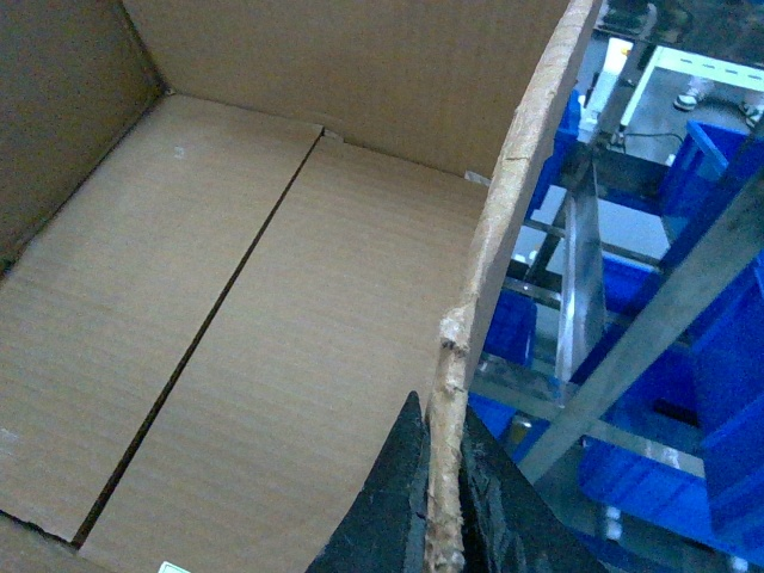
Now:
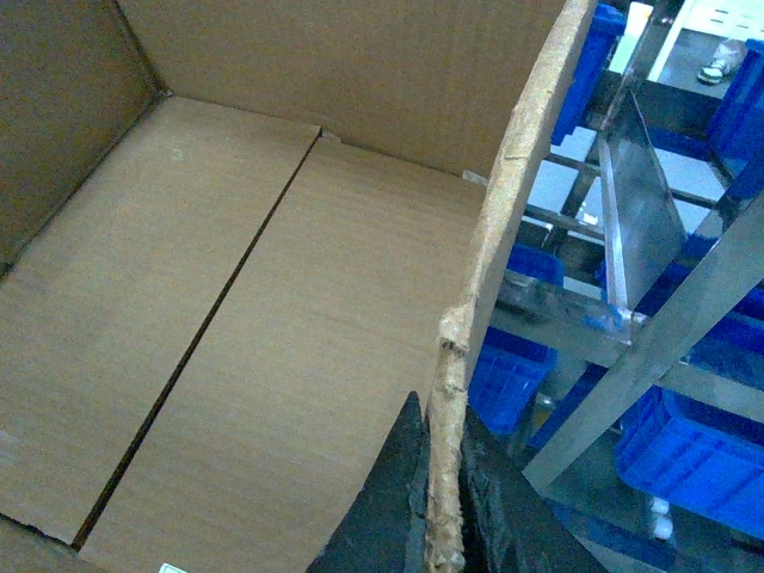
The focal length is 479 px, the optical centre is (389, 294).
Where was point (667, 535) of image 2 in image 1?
[617, 537]
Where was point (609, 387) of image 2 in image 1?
[553, 434]
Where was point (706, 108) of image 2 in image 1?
[658, 171]
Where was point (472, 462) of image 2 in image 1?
on the gripper
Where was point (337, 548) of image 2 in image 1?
on the gripper
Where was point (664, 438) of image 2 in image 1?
[612, 460]
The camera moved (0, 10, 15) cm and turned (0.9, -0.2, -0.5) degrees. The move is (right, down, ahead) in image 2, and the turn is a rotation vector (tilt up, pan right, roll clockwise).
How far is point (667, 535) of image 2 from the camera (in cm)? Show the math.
Match in image 1: (617, 537)
Lens distortion: small
Corrected for the turn = (617, 537) rotated by (-0.9, 0.2, 0.5) degrees = (619, 549)
Parallax in x = 619 - 667 = -48 px
Pixels from centre = 619 - 389 = 230 px
Depth = (focal length × move right - pixels from centre × move ahead) / parallax = (479 × 0 - 230 × 15) / (-48) = (0 - 3450) / (-48) = -3450 / (-48) = 71.9 cm
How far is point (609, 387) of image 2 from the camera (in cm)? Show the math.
Match in image 1: (553, 434)
Lens distortion: small
Corrected for the turn = (553, 434) rotated by (-0.9, 0.2, 0.5) degrees = (554, 444)
Parallax in y = 444 - 387 = 57 px
Pixels from centre = 444 - 294 = 150 px
Depth = (focal length × move down - pixels from centre × move ahead) / parallax = (479 × 10 - 150 × 15) / 57 = (4790 - 2250) / 57 = 2540 / 57 = 44.6 cm
